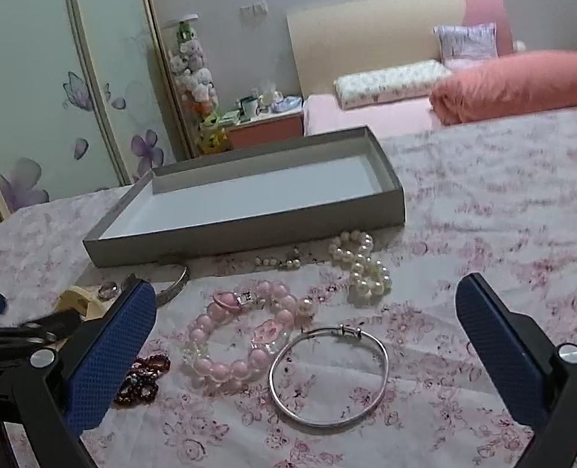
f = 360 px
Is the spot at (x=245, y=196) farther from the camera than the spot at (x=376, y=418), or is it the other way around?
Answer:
the spot at (x=245, y=196)
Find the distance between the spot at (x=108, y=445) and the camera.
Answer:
~16.9 cm
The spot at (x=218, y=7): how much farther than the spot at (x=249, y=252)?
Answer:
~161.0 cm
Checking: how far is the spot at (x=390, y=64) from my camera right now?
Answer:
~197.7 cm
